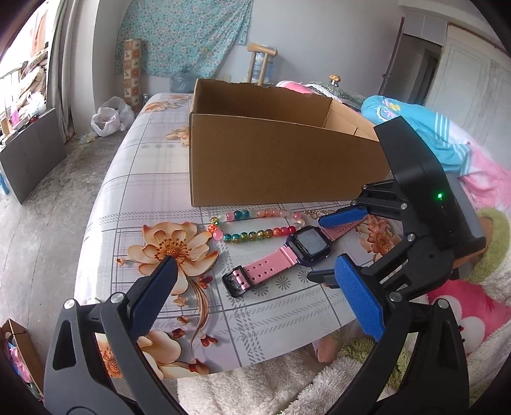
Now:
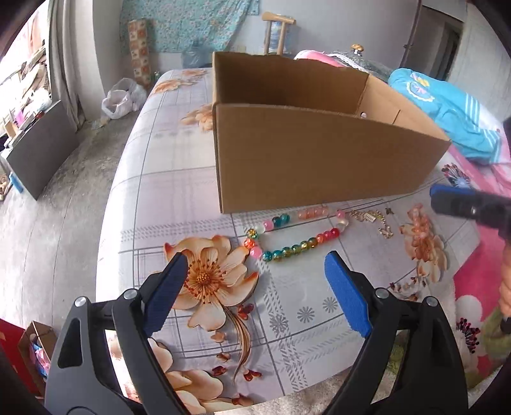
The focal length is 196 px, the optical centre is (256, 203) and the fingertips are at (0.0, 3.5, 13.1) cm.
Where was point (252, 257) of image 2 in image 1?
[214, 239]
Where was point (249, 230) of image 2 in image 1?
[212, 218]
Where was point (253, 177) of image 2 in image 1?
[218, 175]
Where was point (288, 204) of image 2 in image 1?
[249, 202]
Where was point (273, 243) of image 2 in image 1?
[233, 230]
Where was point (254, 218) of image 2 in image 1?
[218, 211]
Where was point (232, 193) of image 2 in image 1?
[201, 188]
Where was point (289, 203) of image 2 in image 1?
[250, 201]
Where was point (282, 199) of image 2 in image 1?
[244, 196]
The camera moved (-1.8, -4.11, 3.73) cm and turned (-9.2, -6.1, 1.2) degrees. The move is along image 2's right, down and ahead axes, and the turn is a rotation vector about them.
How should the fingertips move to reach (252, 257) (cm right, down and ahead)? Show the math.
Match in image 1: (214, 239)
Lens distortion: small
Corrected for the turn = (214, 239) rotated by (9.2, 6.1, -1.2) degrees = (236, 207)
Parallax in y = 207 - 257 = -50 px
Pixels from centre = 207 - 203 = 4 px
Depth = (focal length · move down - pixels from centre · move ahead) / parallax = (196 · (-4.11) - 4 · 3.73) / (-50) = (-805.56 - 14.92) / (-50) = -820.48 / (-50) = 16.4 cm
Right of the camera ≈ -0.3 cm
Down from the camera ≈ 4.7 cm
Offset = (right, down, depth) - fingertips = (-0.3, 4.7, 16.4) - (0.0, 3.5, 13.1) = (-0.3, 1.2, 3.3) cm
Between the fingers? no
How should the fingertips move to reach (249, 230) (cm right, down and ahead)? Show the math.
Match in image 1: (212, 218)
Lens distortion: small
Corrected for the turn = (212, 218) rotated by (9.2, 6.1, -1.2) degrees = (234, 187)
Parallax in y = 187 - 230 = -43 px
Pixels from centre = 187 - 203 = -16 px
Depth = (focal length · move down - pixels from centre · move ahead) / parallax = (196 · (-4.11) - (-16) · 3.73) / (-43) = (-805.56 - (-59.68)) / (-43) = -745.88 / (-43) = 17.3 cm
Right of the camera = (x - centre x) · depth / focal length = (249 - 256) · 17.3 / 196 = -0.6 cm
Down from the camera = (y - centre y) · depth / focal length = (230 - 203) · 17.3 / 196 = 2.4 cm
Offset = (right, down, depth) - fingertips = (-0.6, 2.4, 17.3) - (0.0, 3.5, 13.1) = (-0.6, -1.1, 4.2) cm
Between the fingers? no
